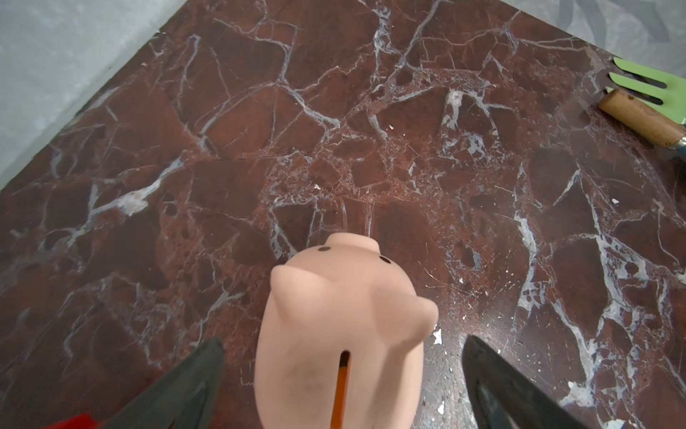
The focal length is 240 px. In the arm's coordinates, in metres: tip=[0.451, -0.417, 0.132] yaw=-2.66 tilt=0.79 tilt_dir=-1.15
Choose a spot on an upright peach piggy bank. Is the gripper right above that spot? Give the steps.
Upright peach piggy bank: pixel (341, 334)
Spot straight below the gripper: (339, 343)
Offset right in the picture ≈ 0.001 m
Offset up in the picture ≈ 0.003 m
Picture right, in the arm's axes = (cos(yaw), sin(yaw)) = (cos(-2.66), sin(-2.66)) = (-0.886, -0.463)
Picture up, in the arm's axes = (-sin(yaw), cos(yaw)) = (0.463, -0.886)
Move = offset right · picture right + offset up · picture up = 0.001 · (-0.886, -0.463) + 0.003 · (0.463, -0.886) = (0.001, -0.003) m
New position = tip + move = (0.451, -0.417) + (0.001, -0.003) = (0.452, -0.420) m
Length of the move = √(0.001² + (-0.003)²) = 0.003 m
Lined up (within 0.02 m)? 0.003 < 0.02, so yes
